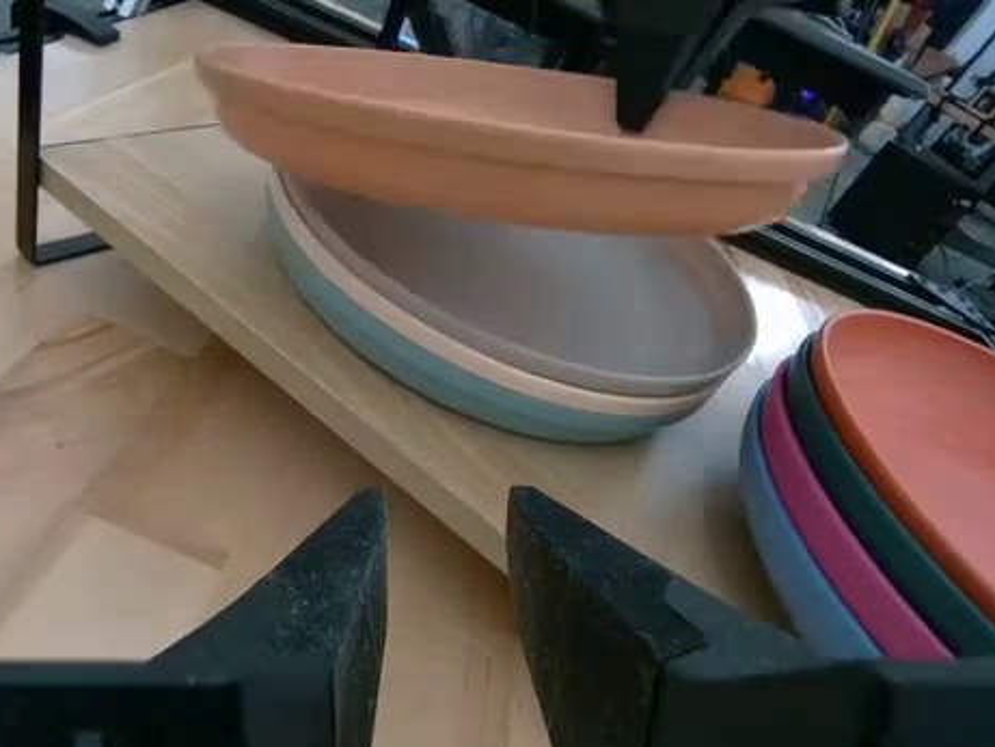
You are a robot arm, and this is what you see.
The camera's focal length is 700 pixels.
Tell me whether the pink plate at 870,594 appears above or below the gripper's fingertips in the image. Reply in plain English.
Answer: In the image, the pink plate at 870,594 is below the gripper's fingertips.
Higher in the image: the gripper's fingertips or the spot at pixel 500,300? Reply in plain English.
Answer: In the image, the spot at pixel 500,300 appears higher than the gripper's fingertips.
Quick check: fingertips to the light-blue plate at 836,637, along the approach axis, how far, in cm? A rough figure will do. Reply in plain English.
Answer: The approach depth from the fingertips to the light-blue plate at 836,637 is about 3 centimeters.
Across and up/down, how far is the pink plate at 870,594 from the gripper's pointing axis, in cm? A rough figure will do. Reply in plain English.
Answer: In the tool frame, pointing the fingers straight at the pink plate at 870,594 calls for a shift of 9 centimeters to the right and 4 centimeters down.
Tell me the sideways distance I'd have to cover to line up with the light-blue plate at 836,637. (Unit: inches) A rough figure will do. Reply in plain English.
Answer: Measured left/right from the fingertips, the light-blue plate at 836,637 sits 4 inches to the right.
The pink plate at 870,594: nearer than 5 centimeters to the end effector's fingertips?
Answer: No
